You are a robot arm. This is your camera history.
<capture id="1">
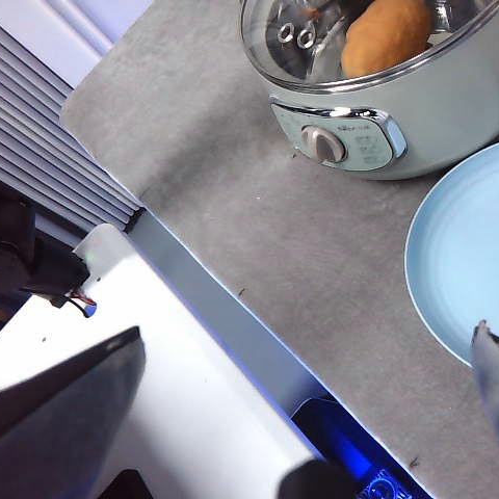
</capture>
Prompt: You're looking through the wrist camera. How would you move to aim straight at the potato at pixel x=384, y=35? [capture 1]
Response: 6.1 centimetres right, 9.5 centimetres up

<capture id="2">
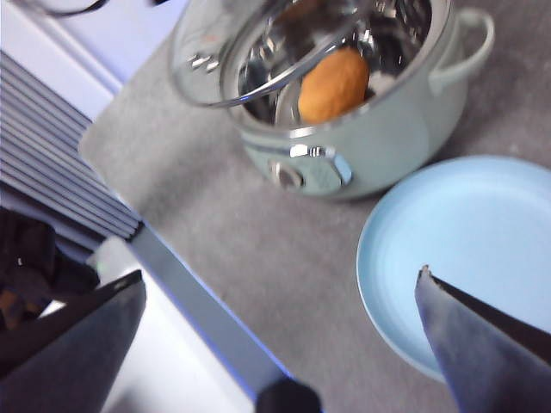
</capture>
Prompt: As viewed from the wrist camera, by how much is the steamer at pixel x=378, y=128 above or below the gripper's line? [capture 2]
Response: 1.3 centimetres up

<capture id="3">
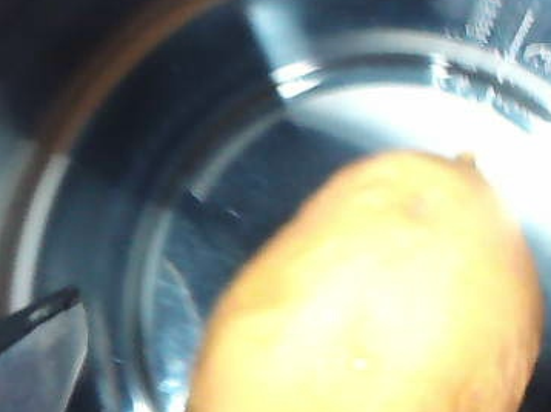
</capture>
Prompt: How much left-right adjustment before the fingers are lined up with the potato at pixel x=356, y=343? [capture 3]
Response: 0.5 centimetres right

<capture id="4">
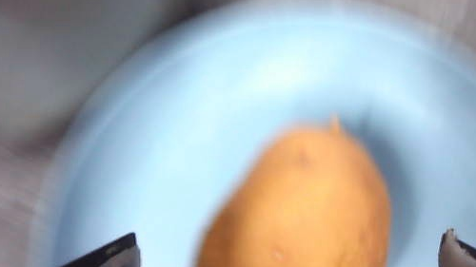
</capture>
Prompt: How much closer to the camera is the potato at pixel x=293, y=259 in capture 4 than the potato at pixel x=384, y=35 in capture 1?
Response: 25.5 centimetres

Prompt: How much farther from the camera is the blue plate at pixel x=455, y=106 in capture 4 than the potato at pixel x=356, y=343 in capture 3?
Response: 5.9 centimetres

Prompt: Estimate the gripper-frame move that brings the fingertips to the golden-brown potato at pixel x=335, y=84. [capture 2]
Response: 5.4 centimetres right, 4.4 centimetres up, 29.4 centimetres forward

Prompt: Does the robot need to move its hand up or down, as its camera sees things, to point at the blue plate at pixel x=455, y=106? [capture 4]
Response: Up

